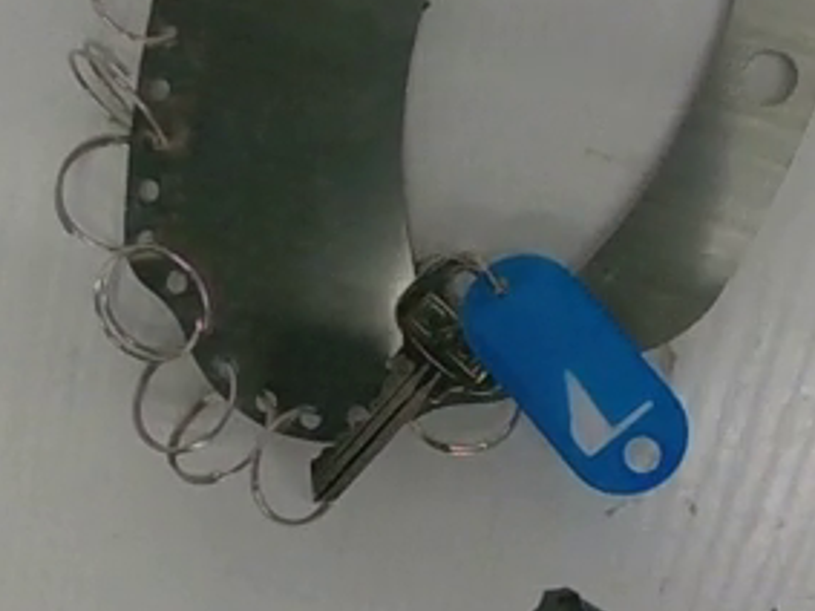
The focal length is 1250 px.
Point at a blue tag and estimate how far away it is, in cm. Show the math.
Position in the image: (545, 338)
Edges: (488, 271), (664, 480)
Apparent size = √((664 − 488)² + (480 − 271)²) = 273 px
Real size ≈ 4.8 cm
Depth = focal length × real size / apparent size = 1250 × 4.8 / 273 = 22.0 cm
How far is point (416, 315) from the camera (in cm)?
23.1
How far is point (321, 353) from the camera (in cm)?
23.7
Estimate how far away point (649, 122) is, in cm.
22.4
